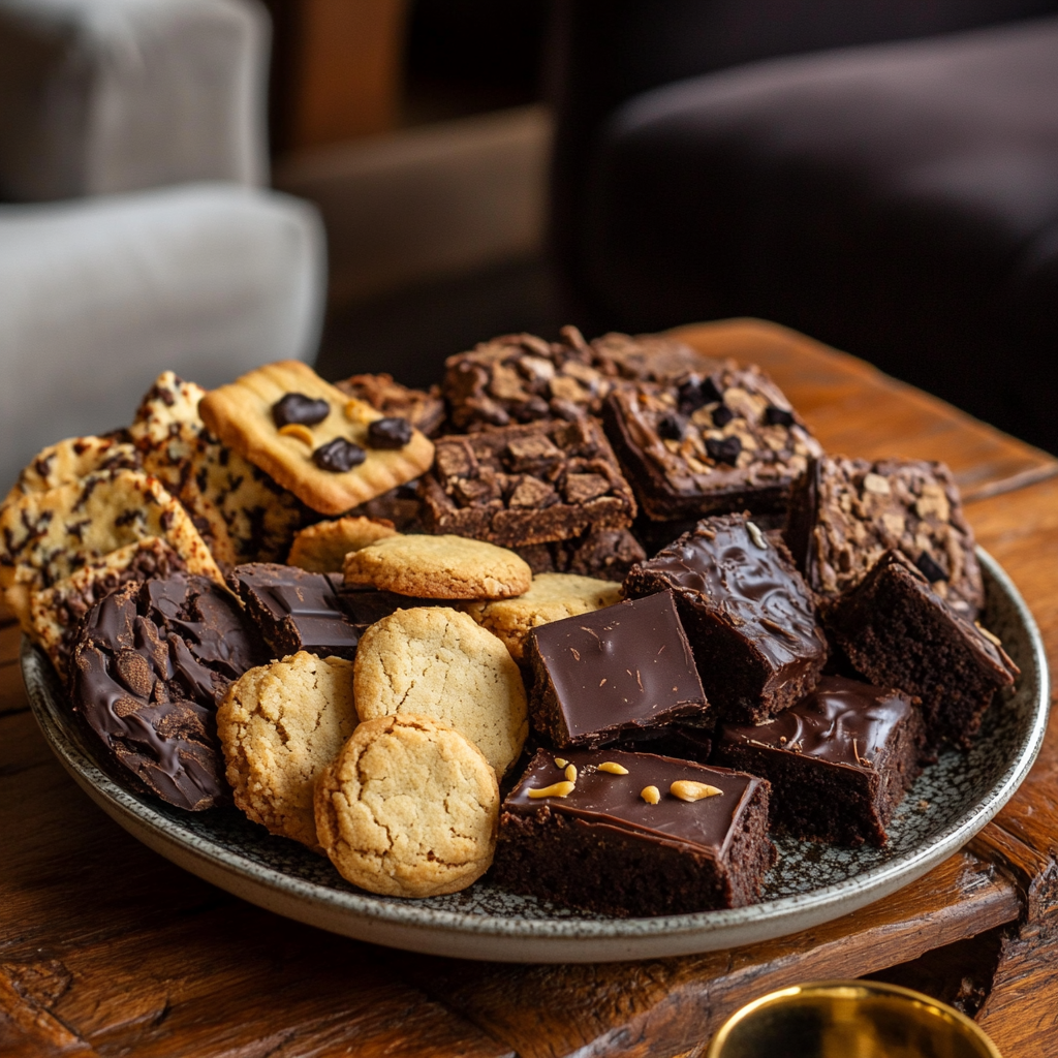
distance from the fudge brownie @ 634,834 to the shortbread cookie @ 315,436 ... 19.9 centimetres
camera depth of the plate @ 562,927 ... 44.3 centimetres
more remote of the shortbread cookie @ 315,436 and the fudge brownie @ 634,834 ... the shortbread cookie
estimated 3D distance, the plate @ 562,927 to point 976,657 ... 15.9 centimetres
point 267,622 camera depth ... 52.4 centimetres
